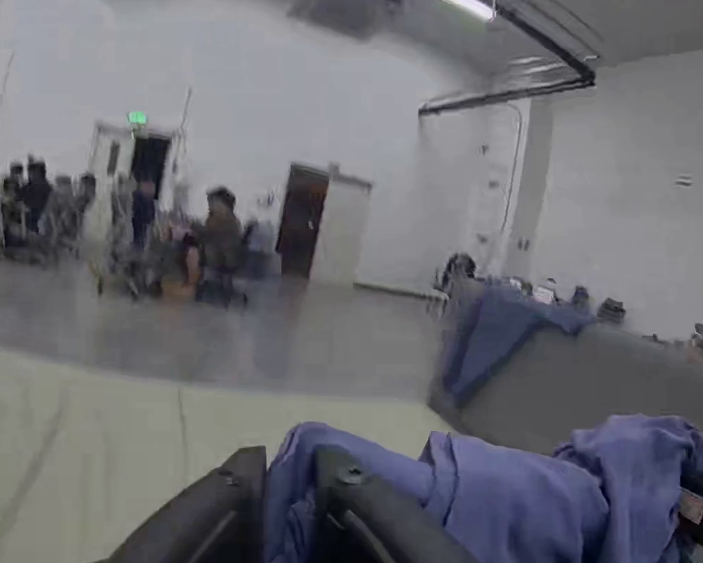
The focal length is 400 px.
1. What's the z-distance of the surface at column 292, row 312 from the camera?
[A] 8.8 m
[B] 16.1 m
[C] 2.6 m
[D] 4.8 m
D
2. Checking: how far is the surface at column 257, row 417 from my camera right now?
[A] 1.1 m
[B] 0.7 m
A
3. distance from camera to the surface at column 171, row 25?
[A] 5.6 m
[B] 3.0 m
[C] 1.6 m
A
